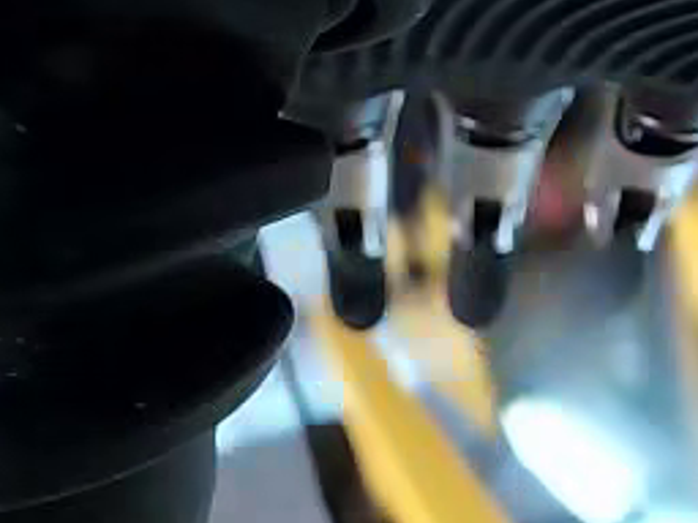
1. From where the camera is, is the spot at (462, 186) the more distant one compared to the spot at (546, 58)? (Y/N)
Y
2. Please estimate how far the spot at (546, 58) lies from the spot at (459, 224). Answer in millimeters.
101 mm
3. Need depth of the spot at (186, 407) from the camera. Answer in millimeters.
67 mm
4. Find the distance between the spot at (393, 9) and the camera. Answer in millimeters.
74 mm
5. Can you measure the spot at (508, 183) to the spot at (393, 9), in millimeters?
120 mm
